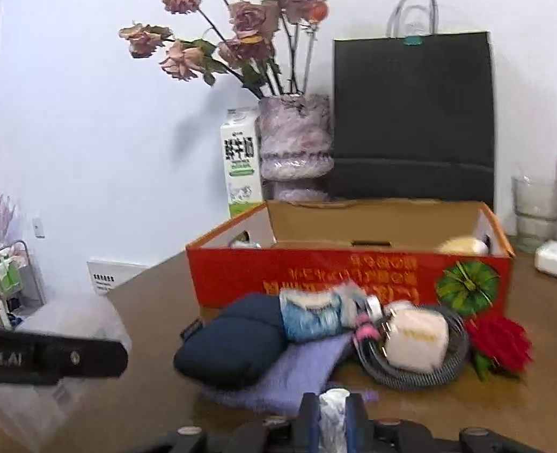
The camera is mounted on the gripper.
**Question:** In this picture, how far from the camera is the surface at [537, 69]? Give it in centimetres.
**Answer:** 51.8 centimetres.

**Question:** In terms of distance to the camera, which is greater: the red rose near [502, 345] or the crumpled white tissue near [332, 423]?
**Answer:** The red rose.

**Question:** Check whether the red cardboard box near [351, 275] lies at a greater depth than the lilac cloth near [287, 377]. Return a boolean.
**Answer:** True

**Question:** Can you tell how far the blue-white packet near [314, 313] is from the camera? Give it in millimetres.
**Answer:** 314 millimetres.

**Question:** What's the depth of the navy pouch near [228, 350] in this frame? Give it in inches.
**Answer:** 11.0 inches.

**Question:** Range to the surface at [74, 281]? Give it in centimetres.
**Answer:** 140.3 centimetres.

